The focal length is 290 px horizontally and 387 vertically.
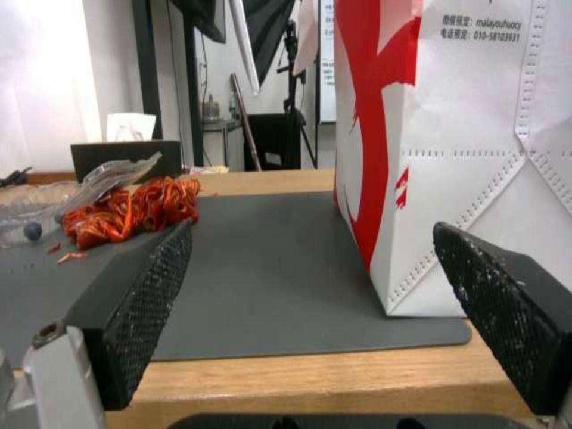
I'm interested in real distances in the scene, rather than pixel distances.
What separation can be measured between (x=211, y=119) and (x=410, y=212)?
1833 millimetres

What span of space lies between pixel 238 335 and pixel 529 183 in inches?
8.75

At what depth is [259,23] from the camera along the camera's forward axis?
1262 millimetres

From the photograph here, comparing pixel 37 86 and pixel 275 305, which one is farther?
pixel 37 86

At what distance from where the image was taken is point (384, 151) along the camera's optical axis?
219 mm

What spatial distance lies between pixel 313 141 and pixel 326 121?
0.176 metres

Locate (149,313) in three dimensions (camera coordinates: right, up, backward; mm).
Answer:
(-41, -22, -85)

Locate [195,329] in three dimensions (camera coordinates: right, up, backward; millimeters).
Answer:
(-73, -68, -228)

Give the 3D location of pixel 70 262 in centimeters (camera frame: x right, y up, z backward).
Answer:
(-25.2, -4.0, -33.4)

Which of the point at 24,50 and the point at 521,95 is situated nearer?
the point at 521,95

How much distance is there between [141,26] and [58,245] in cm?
67.3

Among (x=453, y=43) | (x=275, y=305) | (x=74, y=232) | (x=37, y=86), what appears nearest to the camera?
(x=453, y=43)

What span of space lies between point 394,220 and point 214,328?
5.91 inches

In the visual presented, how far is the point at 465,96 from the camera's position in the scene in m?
0.188

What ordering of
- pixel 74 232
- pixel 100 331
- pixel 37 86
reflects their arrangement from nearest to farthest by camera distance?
pixel 100 331 < pixel 74 232 < pixel 37 86

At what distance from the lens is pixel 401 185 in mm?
200

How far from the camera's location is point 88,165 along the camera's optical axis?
2.261 ft

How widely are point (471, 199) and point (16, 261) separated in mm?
466

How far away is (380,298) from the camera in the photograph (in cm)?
23.3

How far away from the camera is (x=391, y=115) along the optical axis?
0.674 ft

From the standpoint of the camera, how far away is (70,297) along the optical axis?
27.1 centimetres

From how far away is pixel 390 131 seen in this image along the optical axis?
0.208 meters

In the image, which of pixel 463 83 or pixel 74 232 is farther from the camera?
pixel 74 232
